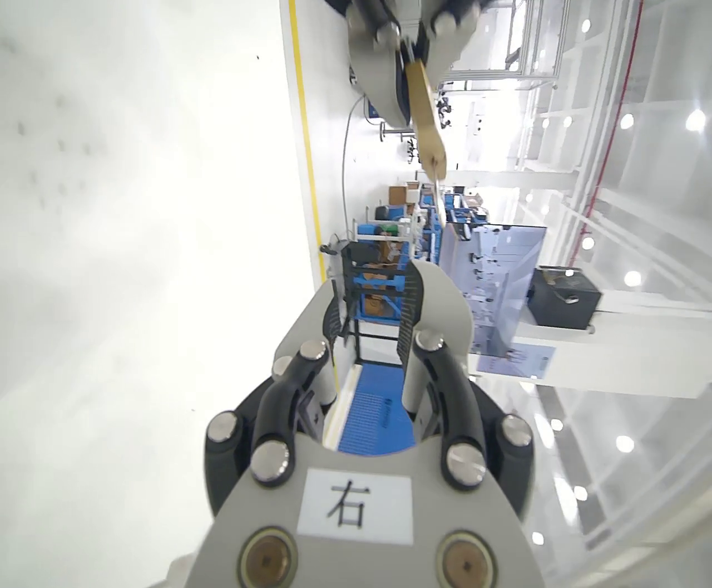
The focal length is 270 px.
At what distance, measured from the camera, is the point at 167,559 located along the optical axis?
265 millimetres

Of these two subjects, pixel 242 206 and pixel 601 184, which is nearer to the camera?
pixel 242 206

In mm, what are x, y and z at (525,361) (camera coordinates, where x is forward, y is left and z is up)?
(2740, -1742, -807)

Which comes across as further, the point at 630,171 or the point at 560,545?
the point at 560,545

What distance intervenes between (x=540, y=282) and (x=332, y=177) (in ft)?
7.416

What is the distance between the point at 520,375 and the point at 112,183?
3.450 m

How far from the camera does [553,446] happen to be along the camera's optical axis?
19.476ft

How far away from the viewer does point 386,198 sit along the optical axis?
15.906ft

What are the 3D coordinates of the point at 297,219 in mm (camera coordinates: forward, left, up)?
(468, 107, 113)

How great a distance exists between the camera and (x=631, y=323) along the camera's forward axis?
2527 mm

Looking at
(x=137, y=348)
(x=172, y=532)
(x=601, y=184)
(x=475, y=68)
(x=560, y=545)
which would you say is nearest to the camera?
(x=137, y=348)

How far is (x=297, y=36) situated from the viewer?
1.615 meters

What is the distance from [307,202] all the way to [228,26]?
5.941 ft

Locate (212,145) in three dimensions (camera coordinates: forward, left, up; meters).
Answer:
(0.276, 0.158, 0.149)

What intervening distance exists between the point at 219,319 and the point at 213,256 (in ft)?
0.256

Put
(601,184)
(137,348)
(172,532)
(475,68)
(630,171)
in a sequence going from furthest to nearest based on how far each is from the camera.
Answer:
(601,184) → (630,171) → (475,68) → (172,532) → (137,348)

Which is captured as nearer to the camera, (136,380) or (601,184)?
(136,380)

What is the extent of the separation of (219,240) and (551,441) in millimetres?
8266

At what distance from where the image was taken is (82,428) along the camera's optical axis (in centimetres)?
18.6

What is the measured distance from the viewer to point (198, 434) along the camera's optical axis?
304mm

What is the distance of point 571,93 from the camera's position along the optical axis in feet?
12.293

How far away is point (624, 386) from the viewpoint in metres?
2.521

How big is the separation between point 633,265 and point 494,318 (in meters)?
2.843
